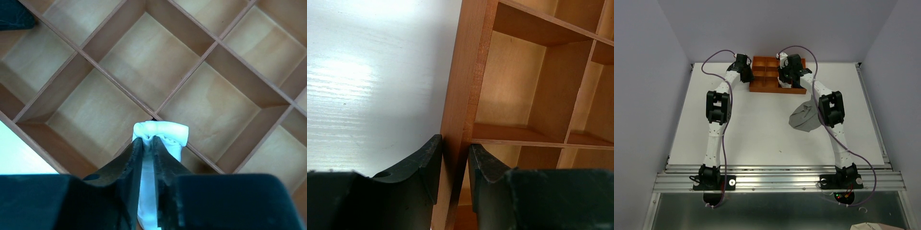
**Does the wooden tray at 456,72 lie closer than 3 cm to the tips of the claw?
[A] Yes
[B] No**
[B] No

